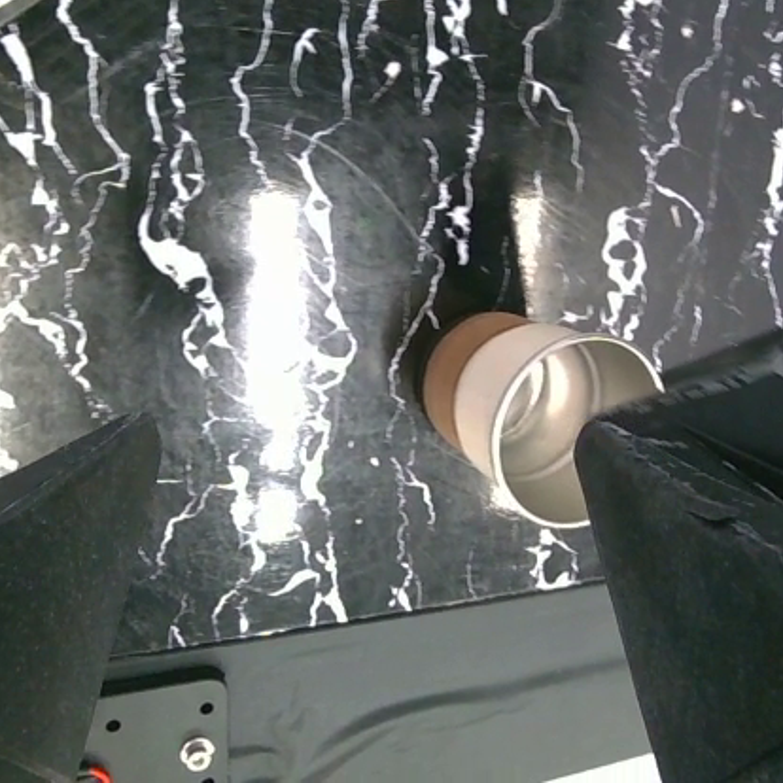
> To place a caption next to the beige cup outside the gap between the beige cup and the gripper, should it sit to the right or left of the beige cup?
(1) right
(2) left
(1) right
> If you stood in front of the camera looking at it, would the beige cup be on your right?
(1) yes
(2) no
(2) no
